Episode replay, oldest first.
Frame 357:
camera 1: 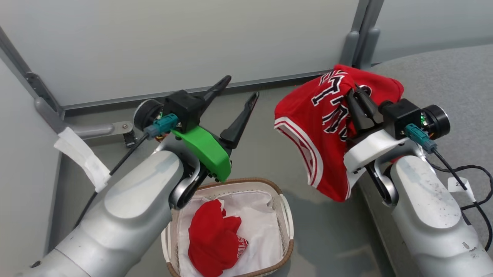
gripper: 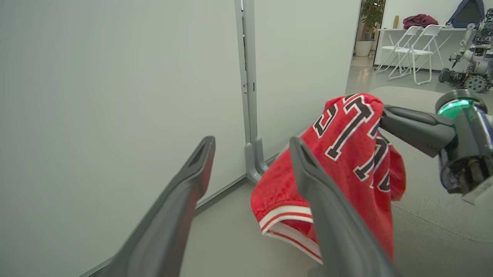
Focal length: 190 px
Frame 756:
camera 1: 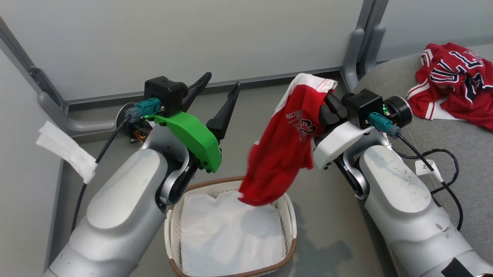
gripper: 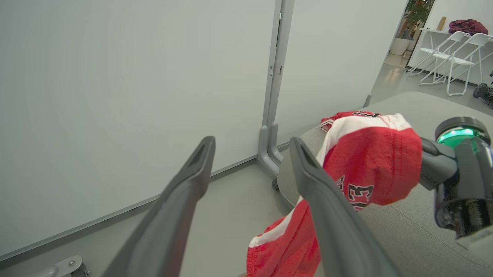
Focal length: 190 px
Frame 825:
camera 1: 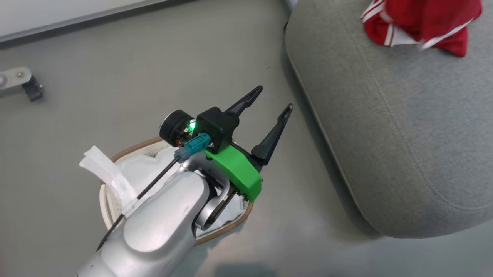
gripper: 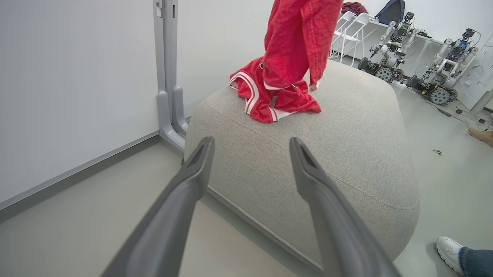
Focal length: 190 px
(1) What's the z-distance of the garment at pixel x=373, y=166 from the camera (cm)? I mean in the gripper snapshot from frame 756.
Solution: 15.3 cm
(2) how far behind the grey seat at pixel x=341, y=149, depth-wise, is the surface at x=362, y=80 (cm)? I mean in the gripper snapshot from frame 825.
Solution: 42.3 cm
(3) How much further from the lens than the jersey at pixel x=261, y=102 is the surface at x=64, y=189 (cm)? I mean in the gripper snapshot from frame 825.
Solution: 10.8 cm
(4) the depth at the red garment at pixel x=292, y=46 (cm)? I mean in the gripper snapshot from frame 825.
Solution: 34.0 cm
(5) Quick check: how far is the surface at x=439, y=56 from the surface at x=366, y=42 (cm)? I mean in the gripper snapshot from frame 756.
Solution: 238.2 cm
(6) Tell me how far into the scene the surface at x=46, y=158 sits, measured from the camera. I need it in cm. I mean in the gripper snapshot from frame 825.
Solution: 44.4 cm
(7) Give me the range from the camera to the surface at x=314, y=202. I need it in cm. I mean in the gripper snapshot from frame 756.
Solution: 7.9 cm
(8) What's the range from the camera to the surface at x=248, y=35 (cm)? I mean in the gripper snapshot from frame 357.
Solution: 68.4 cm
